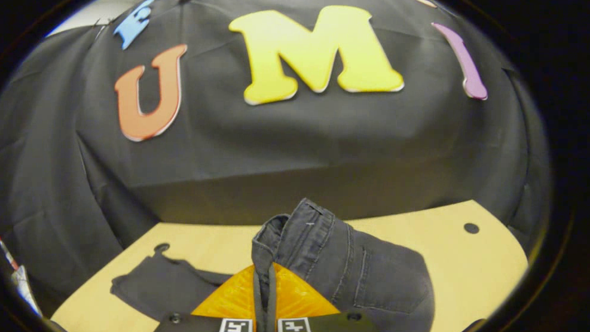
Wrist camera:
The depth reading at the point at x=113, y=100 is 22.0 in.
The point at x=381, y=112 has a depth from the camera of 22.4 in.
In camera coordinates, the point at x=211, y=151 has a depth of 25.6 in.
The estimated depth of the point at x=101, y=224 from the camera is 21.2 in.
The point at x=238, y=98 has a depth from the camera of 24.0 in.
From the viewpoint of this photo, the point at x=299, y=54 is 21.7 in away.
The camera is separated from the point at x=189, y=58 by 22.2 in.
